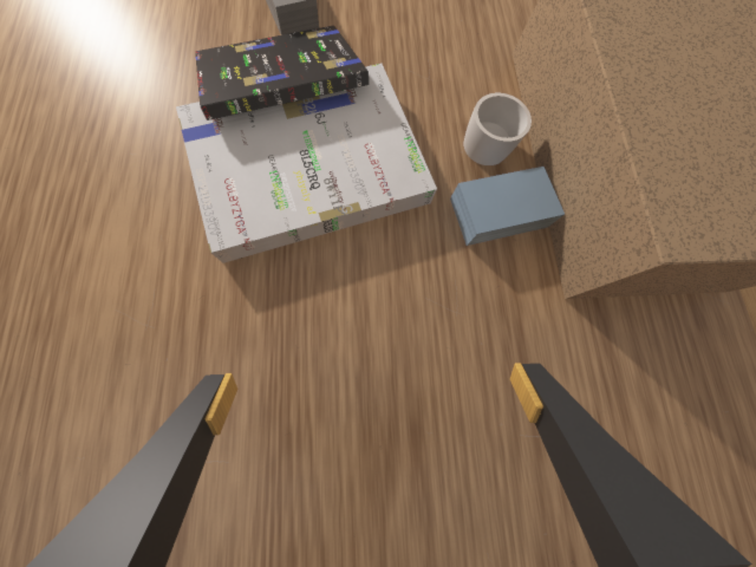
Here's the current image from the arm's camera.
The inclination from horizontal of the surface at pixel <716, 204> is 0 deg.
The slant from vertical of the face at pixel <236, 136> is 90 deg.
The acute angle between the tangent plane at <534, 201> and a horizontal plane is 0 deg.
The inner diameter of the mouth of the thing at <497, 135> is 3.3 centimeters.
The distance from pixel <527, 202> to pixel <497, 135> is 6.2 centimeters.
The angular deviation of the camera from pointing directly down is 16 deg.
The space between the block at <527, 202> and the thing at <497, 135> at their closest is 1.7 centimeters.
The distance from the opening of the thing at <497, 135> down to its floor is 2.1 centimeters.
